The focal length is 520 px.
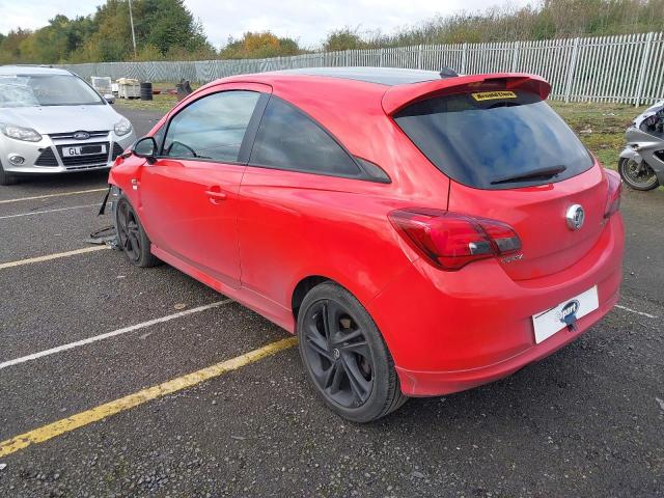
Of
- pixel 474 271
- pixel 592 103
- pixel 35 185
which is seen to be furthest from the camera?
pixel 592 103

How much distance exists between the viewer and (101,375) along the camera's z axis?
3.08 metres

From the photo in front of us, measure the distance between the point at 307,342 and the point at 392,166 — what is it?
1084 mm

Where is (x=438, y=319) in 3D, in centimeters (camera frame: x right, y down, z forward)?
(42, 28, 209)

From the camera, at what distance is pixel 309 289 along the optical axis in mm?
2758

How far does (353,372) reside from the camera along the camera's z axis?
2.57 meters

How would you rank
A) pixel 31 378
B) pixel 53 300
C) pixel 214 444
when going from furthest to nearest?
pixel 53 300
pixel 31 378
pixel 214 444

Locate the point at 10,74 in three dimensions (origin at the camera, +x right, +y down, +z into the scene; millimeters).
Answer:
(-5425, -2953, 8867)

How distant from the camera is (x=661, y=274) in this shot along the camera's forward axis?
425 centimetres

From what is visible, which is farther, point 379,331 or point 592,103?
point 592,103

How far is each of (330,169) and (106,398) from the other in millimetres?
1735

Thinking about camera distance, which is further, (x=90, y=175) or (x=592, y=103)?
(x=592, y=103)

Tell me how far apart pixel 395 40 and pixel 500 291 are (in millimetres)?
27482

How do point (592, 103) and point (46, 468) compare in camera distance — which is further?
point (592, 103)

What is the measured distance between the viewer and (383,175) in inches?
91.3

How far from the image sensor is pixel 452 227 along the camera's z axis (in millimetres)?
2061

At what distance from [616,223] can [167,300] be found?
10.3 ft

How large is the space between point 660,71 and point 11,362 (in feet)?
56.4

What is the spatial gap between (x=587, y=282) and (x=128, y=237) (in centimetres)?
386

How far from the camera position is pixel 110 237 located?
5547 millimetres

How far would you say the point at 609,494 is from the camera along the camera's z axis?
2.14 meters

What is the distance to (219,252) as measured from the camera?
3.35 metres

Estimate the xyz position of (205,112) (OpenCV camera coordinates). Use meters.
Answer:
(-0.87, -0.94, 3.63)
